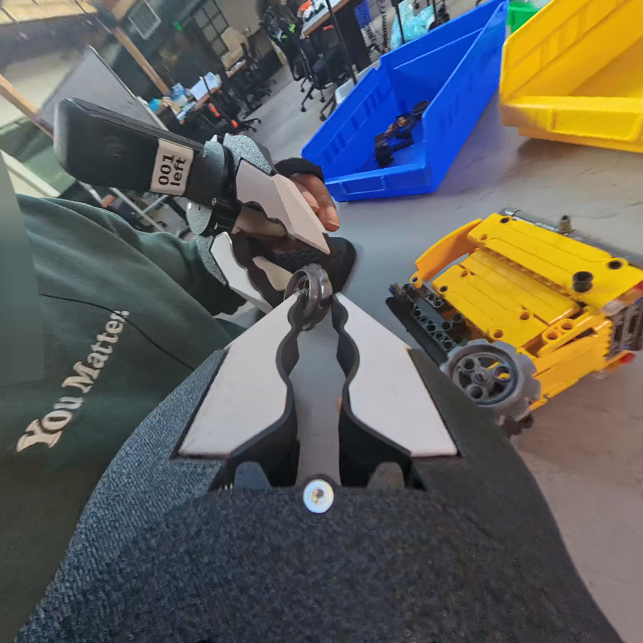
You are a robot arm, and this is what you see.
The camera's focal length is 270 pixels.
Operator: How much more depth does the yellow bin seen at x=574, y=87 have than the vehicle seen at x=521, y=299?
Robot: 175 mm
Operator: Does the blue bin seen at x=435, y=104 appear deeper in the image than the surface at x=308, y=212? Answer yes or no.
Robot: yes
Operator: What is the distance between the camera and the surface at x=124, y=128?
Robot: 168 mm
Operator: For this image, determine the depth of the surface at x=642, y=567.
Robot: 134 mm
Operator: What's the camera depth reading for the surface at x=600, y=98?
Robot: 244 mm
Operator: Quick check: how far is the vehicle seen at x=521, y=299 from the surface at x=21, y=95?
Robot: 6451 mm
Operator: Find the distance between the surface at x=148, y=16 and the camera.
Robot: 4761 mm
Operator: Straight-line distance, the surface at x=124, y=128 to the yellow bin seen at x=574, y=87?
Robot: 486 mm
